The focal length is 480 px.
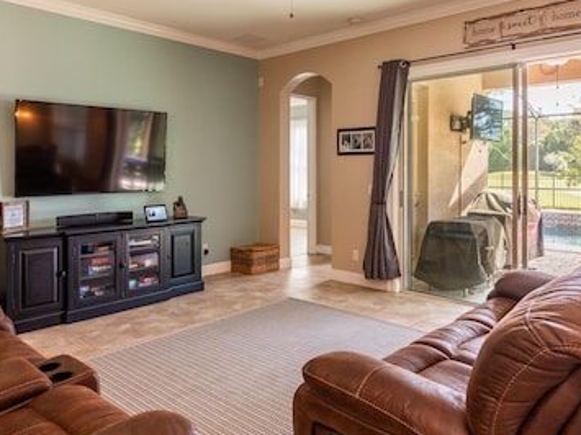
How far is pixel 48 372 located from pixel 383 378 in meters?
1.35

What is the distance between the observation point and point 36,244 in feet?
12.8

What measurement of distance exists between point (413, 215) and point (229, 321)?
7.52ft

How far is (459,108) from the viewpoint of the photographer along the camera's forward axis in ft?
15.8

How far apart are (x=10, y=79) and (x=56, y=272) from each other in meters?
1.75

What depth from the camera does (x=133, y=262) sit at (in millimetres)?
4588

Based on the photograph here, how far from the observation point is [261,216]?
6427mm

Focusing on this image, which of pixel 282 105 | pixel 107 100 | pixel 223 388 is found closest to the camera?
pixel 223 388

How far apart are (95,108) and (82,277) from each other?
62.0 inches

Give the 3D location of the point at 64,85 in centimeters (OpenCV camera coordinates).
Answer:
(-214, -126, 443)

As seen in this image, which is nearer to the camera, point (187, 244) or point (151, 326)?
point (151, 326)

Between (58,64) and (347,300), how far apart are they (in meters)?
3.58

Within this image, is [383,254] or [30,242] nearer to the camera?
[30,242]

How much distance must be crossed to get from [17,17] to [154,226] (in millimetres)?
2244

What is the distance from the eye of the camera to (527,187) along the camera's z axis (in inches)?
173

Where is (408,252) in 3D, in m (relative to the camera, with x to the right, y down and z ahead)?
(1.26, 0.36, 5.23)

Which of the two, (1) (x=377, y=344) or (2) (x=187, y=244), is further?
(2) (x=187, y=244)

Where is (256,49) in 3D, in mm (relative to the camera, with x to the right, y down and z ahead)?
(-446, -2183, 6057)

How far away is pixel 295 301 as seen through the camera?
15.7ft

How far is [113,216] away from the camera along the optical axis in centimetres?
471

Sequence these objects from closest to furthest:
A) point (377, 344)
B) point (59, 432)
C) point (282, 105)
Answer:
point (59, 432)
point (377, 344)
point (282, 105)

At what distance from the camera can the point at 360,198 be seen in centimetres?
539

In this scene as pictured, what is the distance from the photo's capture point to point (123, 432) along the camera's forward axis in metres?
1.24
